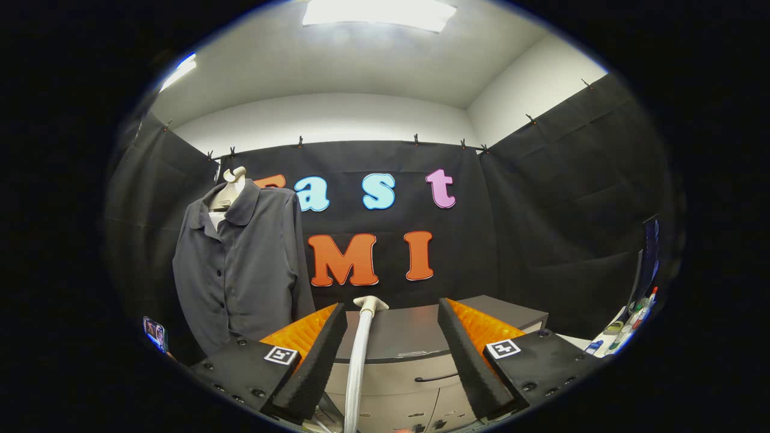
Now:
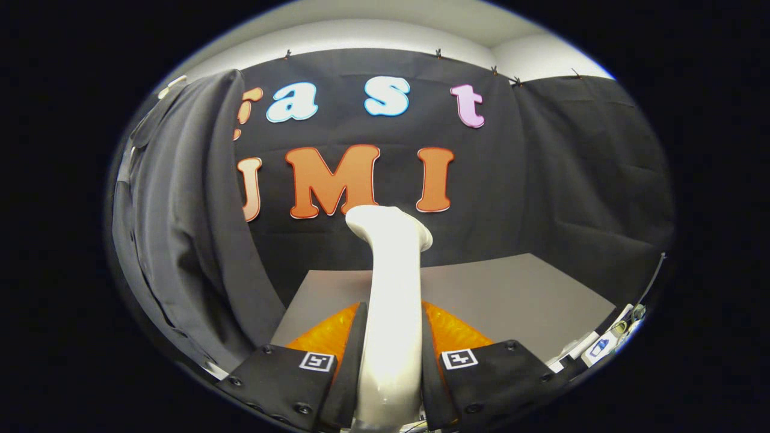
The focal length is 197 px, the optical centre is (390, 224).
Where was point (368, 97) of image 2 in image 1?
[365, 194]
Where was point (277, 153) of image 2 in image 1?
[302, 236]
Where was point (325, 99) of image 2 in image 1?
[334, 195]
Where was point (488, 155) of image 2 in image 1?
[461, 228]
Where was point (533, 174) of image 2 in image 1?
[503, 235]
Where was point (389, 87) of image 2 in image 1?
[380, 183]
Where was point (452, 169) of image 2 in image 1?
[431, 246]
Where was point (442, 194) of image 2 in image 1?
[426, 265]
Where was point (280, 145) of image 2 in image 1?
[303, 231]
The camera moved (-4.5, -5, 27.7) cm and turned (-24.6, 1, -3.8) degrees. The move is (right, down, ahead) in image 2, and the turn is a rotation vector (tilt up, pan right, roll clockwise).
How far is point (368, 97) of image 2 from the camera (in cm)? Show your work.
Match in image 1: (365, 194)
Lens distortion: too large to triangulate
Estimated depth ≈ 67.9 cm
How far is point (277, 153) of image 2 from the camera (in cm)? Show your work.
Match in image 1: (302, 236)
Lens distortion: too large to triangulate
Estimated depth ≈ 66.6 cm
